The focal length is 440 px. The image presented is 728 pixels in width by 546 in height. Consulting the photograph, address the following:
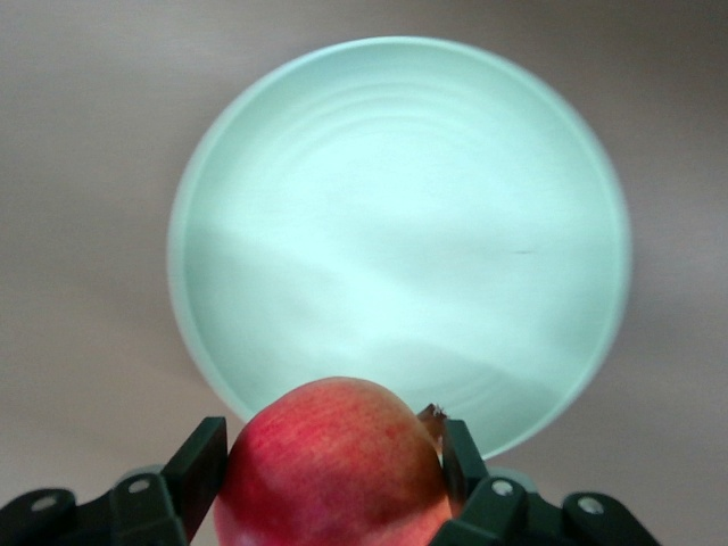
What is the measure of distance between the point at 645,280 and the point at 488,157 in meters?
0.109

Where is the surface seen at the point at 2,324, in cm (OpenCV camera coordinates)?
(-22.6, 3.1, 27.1)

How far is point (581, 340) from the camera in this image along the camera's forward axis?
0.770ft

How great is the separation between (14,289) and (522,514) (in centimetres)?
30.3

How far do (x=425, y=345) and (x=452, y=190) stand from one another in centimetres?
8.8

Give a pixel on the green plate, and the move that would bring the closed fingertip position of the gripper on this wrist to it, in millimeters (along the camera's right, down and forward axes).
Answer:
[397,226], offset (27, -86, 74)

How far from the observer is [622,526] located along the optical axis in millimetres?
94

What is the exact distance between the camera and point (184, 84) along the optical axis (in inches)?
9.04

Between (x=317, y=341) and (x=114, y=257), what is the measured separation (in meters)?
0.128

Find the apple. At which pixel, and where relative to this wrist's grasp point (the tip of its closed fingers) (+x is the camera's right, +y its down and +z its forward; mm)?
(330, 466), offset (1, -8, -46)

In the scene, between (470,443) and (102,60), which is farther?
(102,60)

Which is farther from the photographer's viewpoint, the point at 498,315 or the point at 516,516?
the point at 498,315

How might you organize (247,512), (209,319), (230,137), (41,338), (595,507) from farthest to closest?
(41,338) → (209,319) → (230,137) → (247,512) → (595,507)

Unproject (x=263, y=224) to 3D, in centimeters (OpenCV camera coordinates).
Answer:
(-5.6, -2.7, 23.9)

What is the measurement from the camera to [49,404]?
11.11 inches

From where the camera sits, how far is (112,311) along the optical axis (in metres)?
0.263

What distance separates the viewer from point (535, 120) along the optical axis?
0.222m

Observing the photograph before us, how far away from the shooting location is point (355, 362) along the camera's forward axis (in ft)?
0.843

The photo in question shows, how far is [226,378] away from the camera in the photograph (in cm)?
24.7
